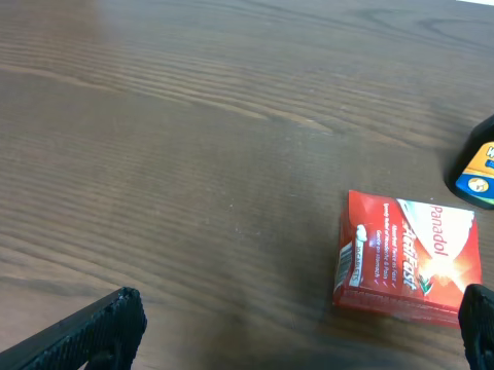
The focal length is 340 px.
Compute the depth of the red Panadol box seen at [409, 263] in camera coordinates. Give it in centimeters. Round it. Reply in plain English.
Measured from the camera, the red Panadol box seen at [409, 263] is 19 cm away.
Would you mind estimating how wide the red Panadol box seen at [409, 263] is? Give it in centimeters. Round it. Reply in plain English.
The red Panadol box seen at [409, 263] measures 8 cm across.
